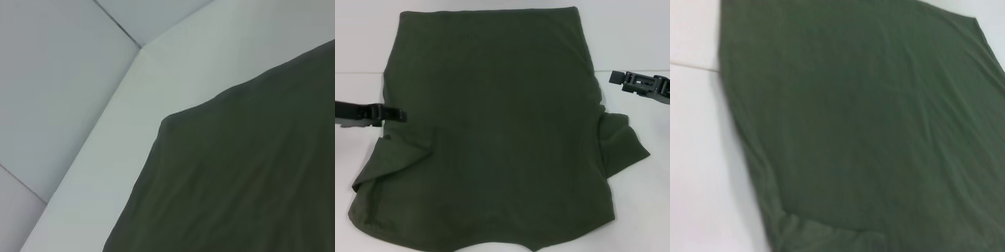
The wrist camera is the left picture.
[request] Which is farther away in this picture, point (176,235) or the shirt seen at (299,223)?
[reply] It's point (176,235).
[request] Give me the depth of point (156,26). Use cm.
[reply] Around 119.1 cm.
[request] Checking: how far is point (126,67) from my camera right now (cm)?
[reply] About 120.5 cm from the camera.
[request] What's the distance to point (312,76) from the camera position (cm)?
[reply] Close to 68.0 cm.
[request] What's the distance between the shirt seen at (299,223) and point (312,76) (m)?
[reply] 0.209 m or so.
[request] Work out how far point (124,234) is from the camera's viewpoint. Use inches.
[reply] Around 29.0 in.
